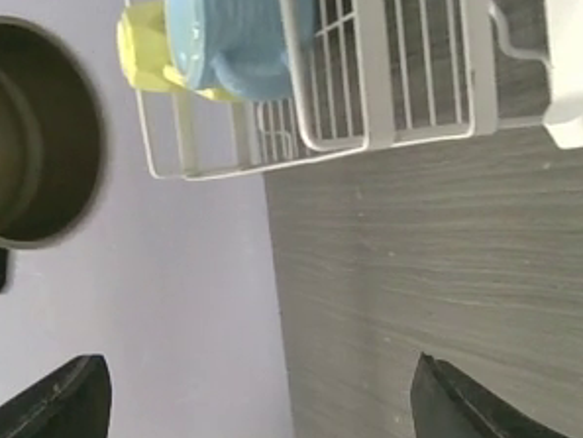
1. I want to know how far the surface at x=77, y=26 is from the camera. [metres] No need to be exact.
0.84 metres from the camera.
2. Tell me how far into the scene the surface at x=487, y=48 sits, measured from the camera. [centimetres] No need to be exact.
37 centimetres.
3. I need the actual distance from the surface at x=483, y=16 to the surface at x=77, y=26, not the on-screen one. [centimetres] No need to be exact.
About 58 centimetres apart.
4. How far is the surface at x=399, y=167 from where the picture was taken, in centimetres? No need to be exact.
It's about 56 centimetres away.
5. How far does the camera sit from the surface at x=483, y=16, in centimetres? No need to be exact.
Looks like 37 centimetres.
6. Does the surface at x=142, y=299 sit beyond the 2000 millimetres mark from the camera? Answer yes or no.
No
